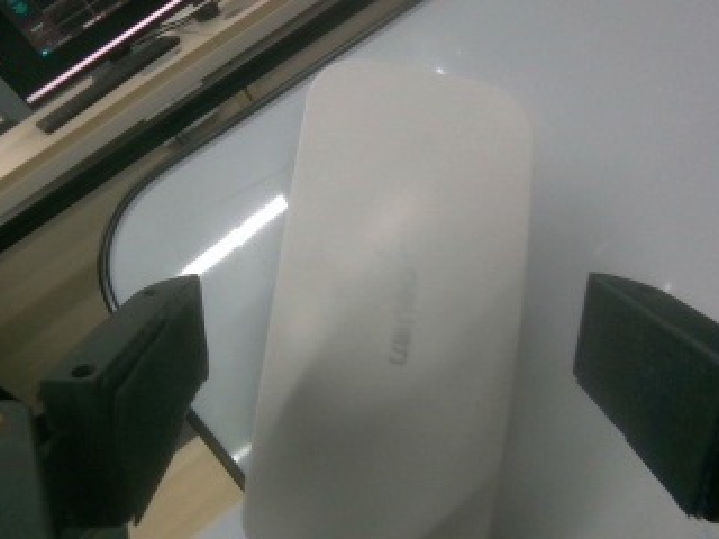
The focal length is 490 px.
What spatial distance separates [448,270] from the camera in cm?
13.1

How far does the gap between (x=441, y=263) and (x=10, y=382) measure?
1.49 metres

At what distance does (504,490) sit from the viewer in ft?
0.49

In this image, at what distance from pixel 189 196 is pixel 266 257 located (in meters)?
0.03

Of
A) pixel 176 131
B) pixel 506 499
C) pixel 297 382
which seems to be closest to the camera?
pixel 297 382

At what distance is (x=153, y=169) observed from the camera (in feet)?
0.46

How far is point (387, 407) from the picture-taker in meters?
0.13

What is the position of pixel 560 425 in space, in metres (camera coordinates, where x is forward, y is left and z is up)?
(0.154, -0.063, -0.049)

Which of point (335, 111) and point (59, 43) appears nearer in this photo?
point (335, 111)

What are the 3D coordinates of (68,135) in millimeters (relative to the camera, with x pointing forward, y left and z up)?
(1082, 662, 304)

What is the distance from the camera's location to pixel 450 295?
0.429 feet

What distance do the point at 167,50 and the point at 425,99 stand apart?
132.8cm

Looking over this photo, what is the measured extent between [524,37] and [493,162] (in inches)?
2.32

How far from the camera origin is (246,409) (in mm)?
136

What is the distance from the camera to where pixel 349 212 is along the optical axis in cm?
13.1

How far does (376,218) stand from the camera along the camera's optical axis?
0.13 m

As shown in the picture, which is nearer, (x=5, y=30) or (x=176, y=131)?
(x=176, y=131)

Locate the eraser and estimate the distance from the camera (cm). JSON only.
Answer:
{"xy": [396, 313], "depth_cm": 12.9}
